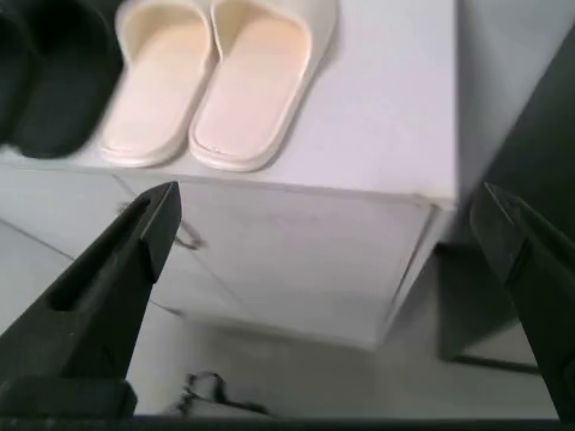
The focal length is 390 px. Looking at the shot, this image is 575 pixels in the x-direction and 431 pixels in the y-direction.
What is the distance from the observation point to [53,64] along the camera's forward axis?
46.5 cm

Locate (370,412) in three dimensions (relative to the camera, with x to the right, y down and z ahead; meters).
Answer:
(0.196, 0.463, 0.909)

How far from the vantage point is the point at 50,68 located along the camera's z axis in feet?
1.518

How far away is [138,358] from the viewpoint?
40.93 inches

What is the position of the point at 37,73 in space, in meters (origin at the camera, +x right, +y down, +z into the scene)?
(-0.289, -0.165, 0.462)

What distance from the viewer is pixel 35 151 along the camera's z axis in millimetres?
414

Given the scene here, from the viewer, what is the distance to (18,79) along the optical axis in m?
0.450

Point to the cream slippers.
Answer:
[221,78]

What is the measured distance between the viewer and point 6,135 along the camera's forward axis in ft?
1.416

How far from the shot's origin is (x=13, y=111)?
43.9 centimetres

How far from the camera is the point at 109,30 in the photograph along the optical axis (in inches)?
18.25
